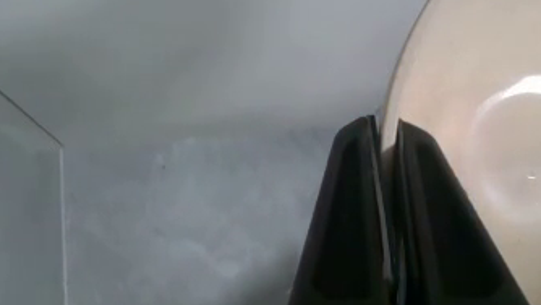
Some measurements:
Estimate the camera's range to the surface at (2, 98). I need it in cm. 52.5 cm
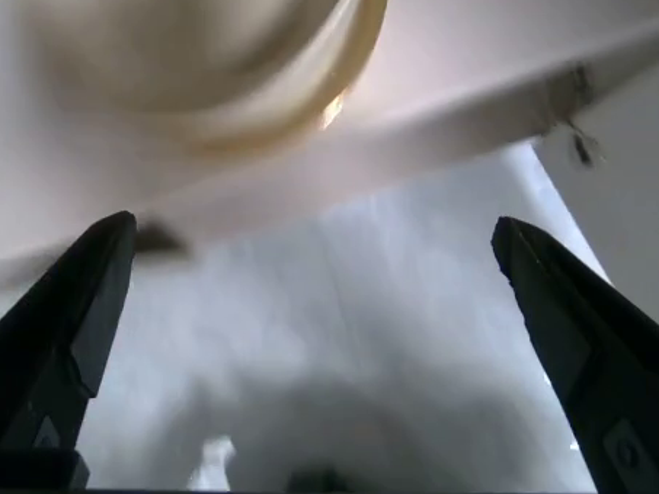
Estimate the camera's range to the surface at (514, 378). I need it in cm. 65.2 cm
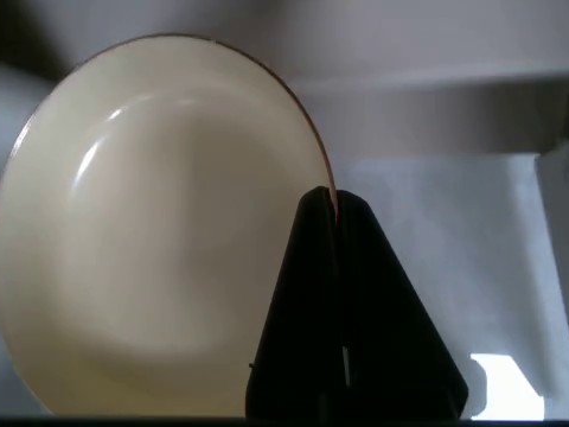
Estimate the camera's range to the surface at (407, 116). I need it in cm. 54.7 cm
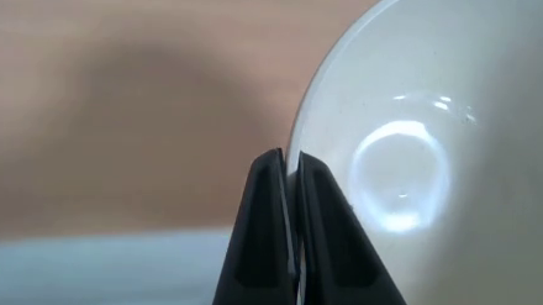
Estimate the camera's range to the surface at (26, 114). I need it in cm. 27.2 cm
